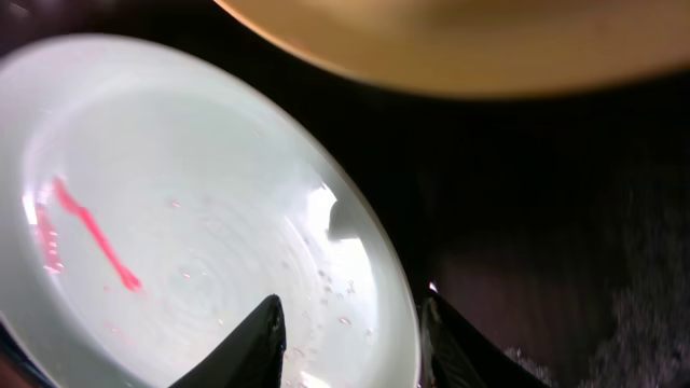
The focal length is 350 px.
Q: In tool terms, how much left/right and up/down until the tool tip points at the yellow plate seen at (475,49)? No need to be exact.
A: Just 3 cm to the right and 7 cm up.
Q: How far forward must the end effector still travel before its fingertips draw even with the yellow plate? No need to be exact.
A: 2 cm forward.
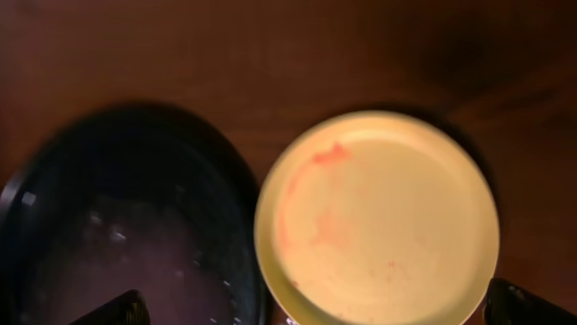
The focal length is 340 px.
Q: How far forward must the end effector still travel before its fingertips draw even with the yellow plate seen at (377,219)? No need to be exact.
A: 17 cm forward.
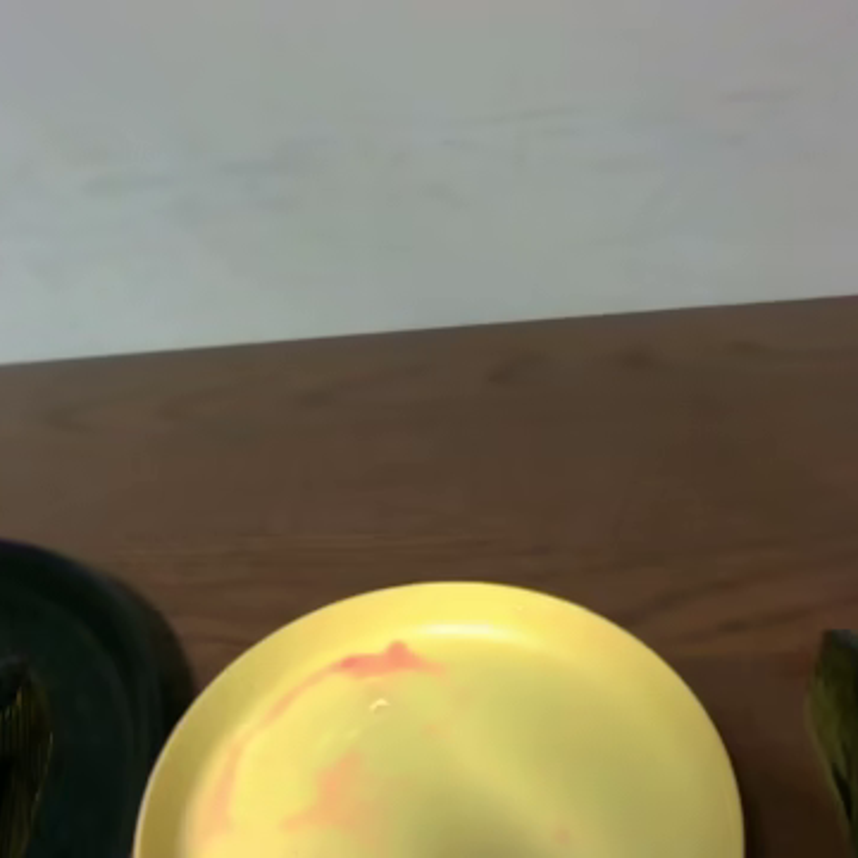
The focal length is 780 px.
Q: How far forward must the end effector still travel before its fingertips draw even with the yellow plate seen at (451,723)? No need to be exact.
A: 14 cm forward.
